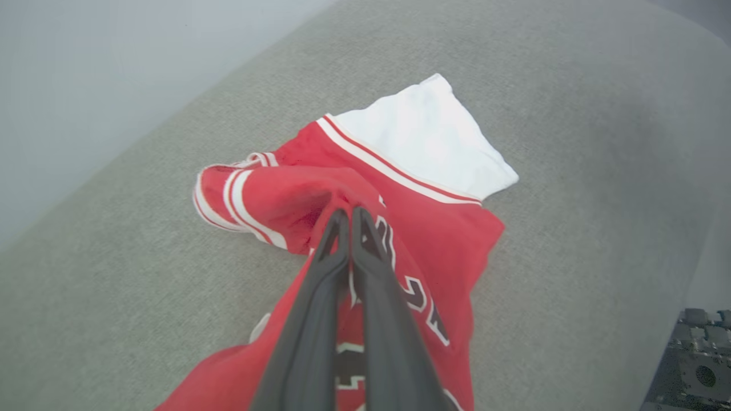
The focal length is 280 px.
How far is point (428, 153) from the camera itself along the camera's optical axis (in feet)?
0.818

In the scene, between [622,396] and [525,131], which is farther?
[525,131]

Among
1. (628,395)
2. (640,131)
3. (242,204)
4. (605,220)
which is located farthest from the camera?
(640,131)

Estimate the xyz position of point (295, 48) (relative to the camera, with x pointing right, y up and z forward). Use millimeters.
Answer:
(-90, 196, 368)

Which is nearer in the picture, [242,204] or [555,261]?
[242,204]

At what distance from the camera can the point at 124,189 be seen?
0.281m

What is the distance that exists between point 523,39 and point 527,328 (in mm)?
312

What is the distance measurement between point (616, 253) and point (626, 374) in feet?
0.281

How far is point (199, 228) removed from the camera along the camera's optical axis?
24.2 centimetres

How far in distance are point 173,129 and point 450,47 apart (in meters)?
0.334

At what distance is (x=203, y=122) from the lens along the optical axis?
314 millimetres

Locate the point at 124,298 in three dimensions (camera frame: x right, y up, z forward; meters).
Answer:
(-0.194, -0.082, 0.220)

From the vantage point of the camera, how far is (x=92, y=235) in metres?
0.257

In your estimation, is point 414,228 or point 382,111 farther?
point 382,111

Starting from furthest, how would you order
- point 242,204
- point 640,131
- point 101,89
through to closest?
point 101,89 > point 640,131 > point 242,204

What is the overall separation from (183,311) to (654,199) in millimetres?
396

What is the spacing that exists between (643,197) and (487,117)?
147mm

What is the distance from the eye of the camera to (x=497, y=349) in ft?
0.616

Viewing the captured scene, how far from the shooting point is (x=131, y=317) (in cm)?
21.2

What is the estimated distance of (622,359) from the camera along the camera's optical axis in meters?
0.182

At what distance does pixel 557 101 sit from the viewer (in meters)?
0.274

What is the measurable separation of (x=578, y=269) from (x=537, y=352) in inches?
2.80

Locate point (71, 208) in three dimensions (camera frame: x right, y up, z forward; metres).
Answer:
(-0.314, -0.012, 0.287)
